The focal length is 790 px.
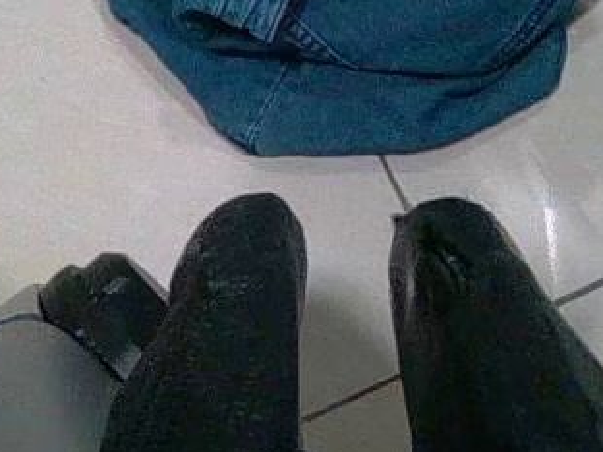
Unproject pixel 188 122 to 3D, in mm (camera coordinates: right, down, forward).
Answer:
(-70, -64, 487)

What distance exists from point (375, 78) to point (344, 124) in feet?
0.106

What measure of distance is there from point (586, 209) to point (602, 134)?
47 millimetres

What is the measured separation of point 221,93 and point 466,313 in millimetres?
404

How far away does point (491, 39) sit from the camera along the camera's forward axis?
438mm

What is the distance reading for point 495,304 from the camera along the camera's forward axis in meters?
0.072

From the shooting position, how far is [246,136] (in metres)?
0.468

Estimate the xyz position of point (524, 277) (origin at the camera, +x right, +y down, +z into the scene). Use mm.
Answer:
(22, 5, 77)

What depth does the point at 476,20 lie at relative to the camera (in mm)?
433

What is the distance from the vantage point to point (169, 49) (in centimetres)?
47.1

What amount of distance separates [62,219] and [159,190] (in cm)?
6.4

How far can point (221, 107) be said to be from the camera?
1.525 ft

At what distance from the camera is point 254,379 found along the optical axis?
63 mm

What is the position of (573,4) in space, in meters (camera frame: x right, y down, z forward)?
(0.156, -0.127, 0.450)

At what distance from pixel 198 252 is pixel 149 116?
42.1 cm

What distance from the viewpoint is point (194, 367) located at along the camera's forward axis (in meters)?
0.063

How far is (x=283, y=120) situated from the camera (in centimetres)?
45.8

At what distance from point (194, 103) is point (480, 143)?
0.177 metres
